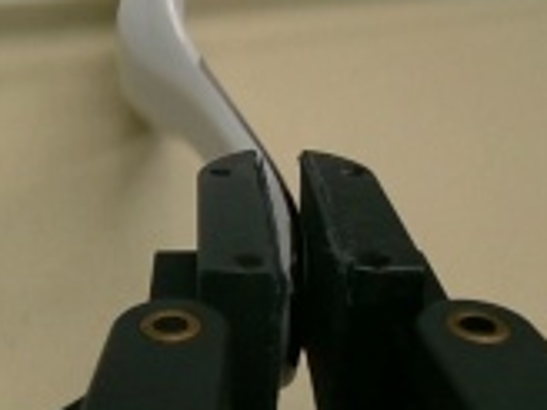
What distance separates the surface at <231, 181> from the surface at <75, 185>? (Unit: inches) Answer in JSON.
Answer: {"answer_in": 3.0}
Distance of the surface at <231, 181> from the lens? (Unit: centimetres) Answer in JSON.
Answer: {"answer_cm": 10.0}
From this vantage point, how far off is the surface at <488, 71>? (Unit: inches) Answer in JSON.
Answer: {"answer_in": 10.2}
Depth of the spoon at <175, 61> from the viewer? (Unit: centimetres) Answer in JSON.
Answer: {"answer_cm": 15.9}
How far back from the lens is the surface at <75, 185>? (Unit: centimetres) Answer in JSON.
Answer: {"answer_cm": 16.5}
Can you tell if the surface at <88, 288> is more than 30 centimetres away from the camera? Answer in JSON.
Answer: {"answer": false}
